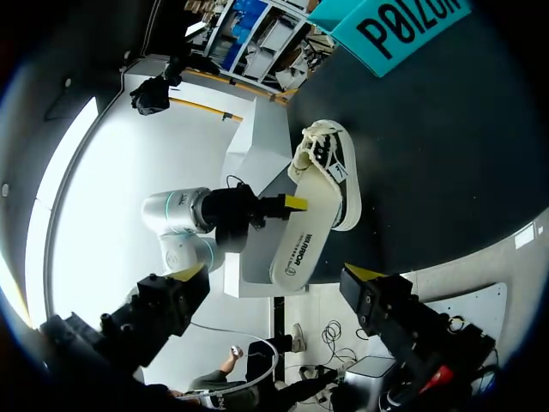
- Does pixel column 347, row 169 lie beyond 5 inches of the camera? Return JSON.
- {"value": true}
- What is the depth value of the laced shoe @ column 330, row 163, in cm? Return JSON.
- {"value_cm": 30.6}
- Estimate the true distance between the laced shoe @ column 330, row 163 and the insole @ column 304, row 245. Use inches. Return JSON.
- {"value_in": 5.9}
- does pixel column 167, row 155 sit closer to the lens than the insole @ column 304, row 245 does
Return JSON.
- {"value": false}
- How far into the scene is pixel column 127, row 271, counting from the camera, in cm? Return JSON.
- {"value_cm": 105.2}
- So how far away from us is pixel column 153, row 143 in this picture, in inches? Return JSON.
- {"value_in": 56.8}
